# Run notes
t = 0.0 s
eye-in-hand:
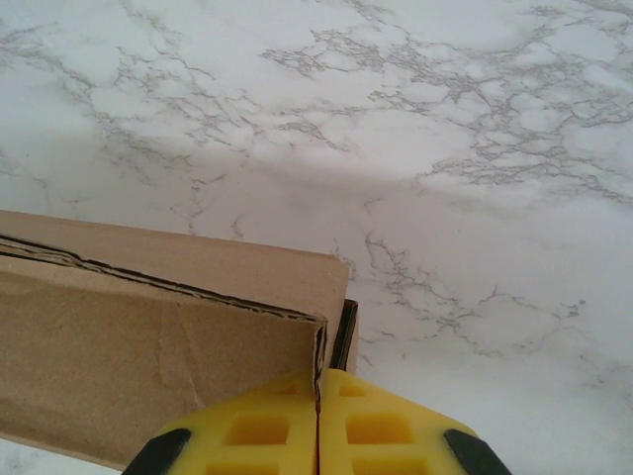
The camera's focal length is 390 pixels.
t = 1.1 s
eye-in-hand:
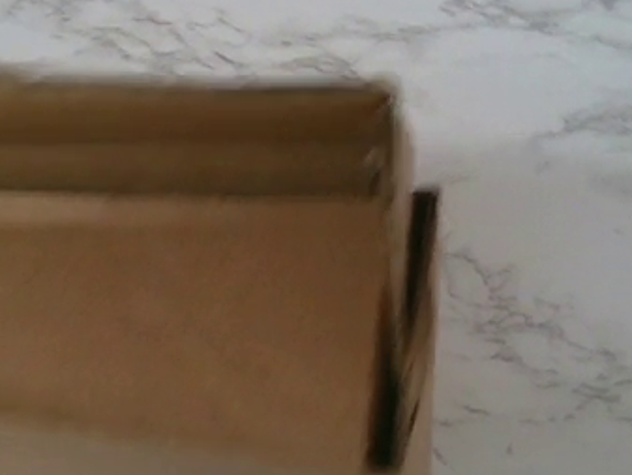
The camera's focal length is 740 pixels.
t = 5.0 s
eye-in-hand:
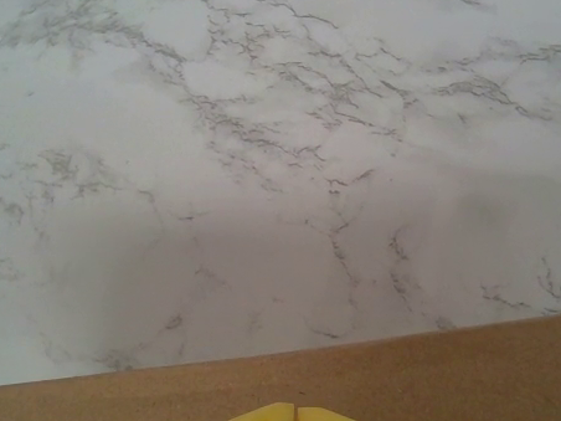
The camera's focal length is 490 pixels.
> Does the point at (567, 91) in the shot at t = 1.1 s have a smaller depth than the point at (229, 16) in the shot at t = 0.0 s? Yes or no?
yes
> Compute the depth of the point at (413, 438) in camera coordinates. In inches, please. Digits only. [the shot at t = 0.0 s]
2.5
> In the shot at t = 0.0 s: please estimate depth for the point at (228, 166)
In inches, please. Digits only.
12.7
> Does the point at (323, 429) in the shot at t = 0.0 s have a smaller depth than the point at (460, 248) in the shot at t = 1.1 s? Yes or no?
yes
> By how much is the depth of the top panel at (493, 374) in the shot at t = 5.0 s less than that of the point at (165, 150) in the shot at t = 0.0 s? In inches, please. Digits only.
9.5
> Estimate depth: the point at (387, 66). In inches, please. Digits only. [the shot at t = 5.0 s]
12.4
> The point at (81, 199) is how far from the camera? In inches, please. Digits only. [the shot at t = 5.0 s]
15.1
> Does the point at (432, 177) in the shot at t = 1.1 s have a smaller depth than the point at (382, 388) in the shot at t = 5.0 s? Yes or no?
no
